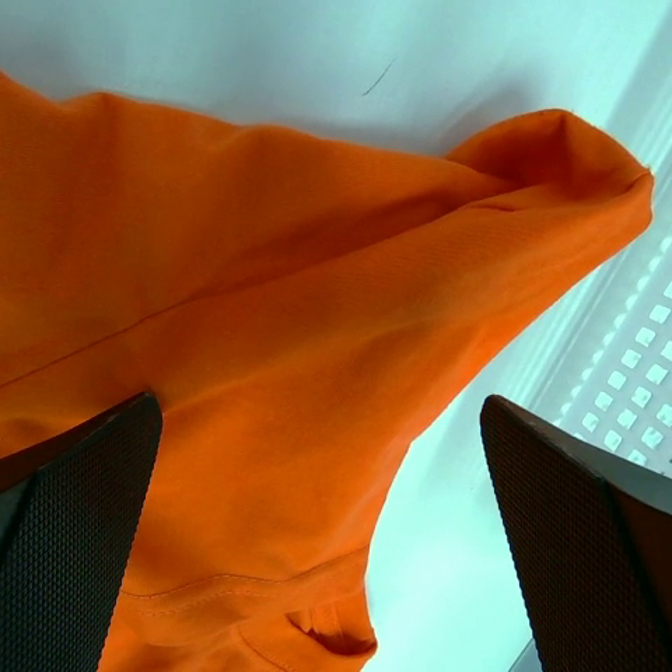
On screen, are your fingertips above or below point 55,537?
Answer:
above
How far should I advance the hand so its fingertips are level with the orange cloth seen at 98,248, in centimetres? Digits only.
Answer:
1.3
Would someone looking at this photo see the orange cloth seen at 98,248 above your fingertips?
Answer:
yes
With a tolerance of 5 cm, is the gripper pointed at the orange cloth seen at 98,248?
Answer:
no
